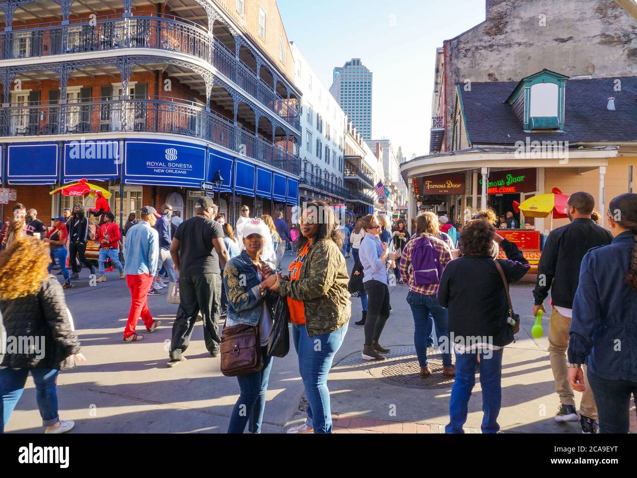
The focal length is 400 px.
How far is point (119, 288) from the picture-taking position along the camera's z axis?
33.2ft

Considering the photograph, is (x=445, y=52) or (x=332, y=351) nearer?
(x=332, y=351)

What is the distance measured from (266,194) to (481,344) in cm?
2262

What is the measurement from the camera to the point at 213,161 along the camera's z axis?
60.0 ft

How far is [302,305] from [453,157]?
11314 mm

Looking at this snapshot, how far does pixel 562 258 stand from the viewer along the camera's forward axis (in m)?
3.67

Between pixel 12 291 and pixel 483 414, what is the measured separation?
12.8 feet

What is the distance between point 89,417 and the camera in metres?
3.60

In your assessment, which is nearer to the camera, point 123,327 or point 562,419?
point 562,419

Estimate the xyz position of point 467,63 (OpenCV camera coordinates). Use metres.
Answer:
(7.91, -9.30, 21.44)

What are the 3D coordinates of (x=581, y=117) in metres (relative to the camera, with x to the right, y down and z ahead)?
(10.13, -4.67, 15.56)

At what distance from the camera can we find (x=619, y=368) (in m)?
2.32

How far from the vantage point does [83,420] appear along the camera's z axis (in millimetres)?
3559

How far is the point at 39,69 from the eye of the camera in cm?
1788

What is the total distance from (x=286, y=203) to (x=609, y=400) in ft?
92.7

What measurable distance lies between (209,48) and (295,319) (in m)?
18.6

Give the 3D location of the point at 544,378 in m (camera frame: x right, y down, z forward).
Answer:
(2.59, 1.60, 4.62)

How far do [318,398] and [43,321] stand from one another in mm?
2128

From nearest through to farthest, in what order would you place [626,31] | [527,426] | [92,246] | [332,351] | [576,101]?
[332,351] < [527,426] < [92,246] < [576,101] < [626,31]

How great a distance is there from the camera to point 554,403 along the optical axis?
13.1 feet

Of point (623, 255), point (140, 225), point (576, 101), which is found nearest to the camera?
point (623, 255)

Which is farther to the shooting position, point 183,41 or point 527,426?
point 183,41

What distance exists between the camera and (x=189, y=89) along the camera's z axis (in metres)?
20.4
